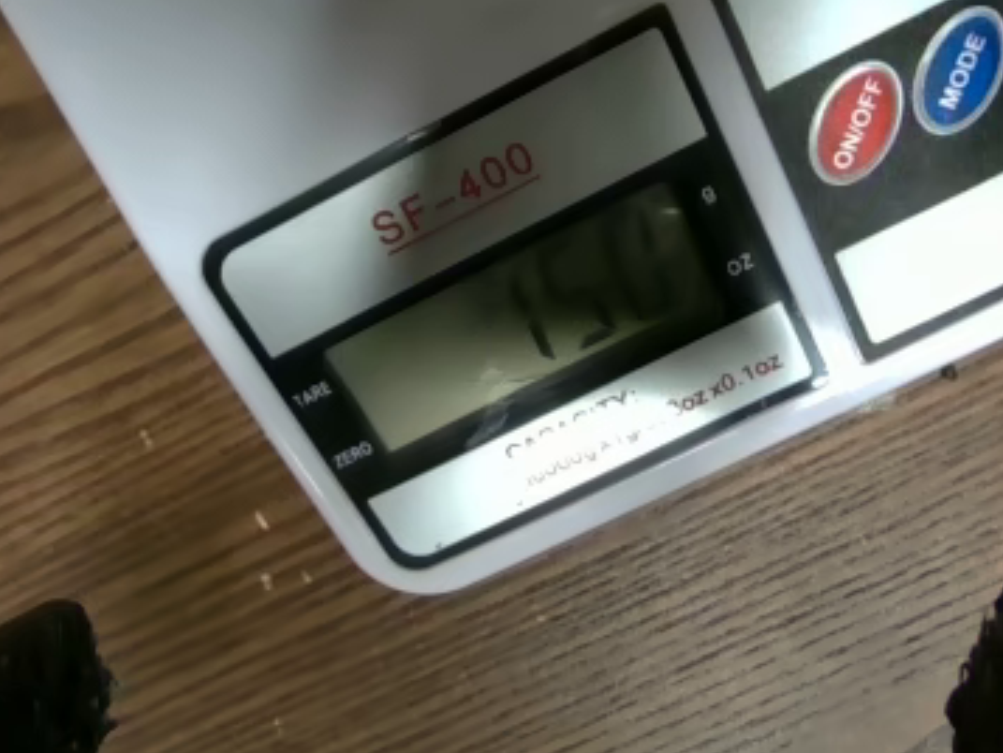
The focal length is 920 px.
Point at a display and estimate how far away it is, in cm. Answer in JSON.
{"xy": [608, 279], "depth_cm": 12.2}
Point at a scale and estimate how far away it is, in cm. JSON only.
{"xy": [619, 130], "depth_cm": 11.5}
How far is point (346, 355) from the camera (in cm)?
12.4
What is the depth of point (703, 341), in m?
0.12
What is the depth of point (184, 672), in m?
0.16
